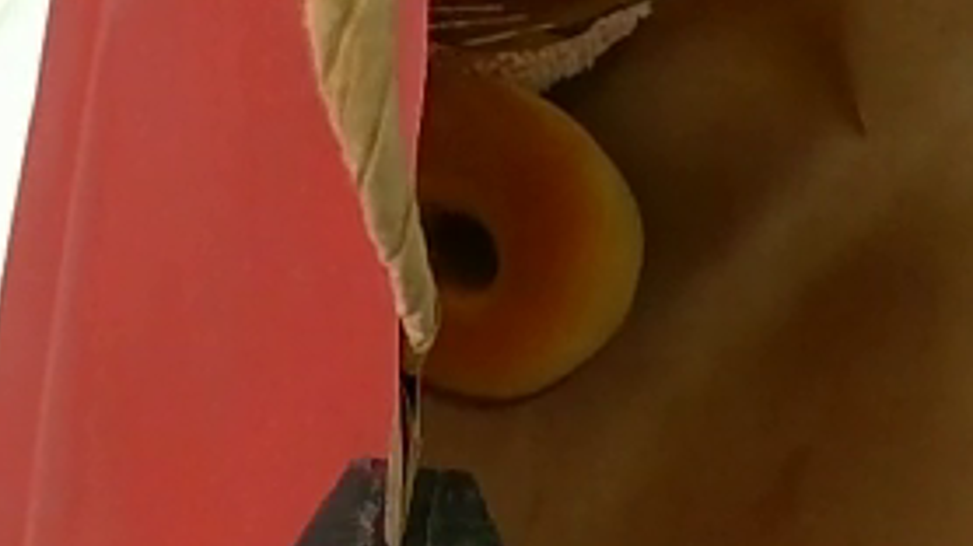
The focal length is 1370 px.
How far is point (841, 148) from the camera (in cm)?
35.3
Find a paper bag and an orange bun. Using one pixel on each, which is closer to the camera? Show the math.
Paper bag: at (957, 439), depth ≈ 30.0 cm
Orange bun: at (530, 211), depth ≈ 34.9 cm
Depths: 30.0 < 34.9
Answer: paper bag
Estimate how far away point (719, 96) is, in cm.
37.5
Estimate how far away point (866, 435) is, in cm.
32.1
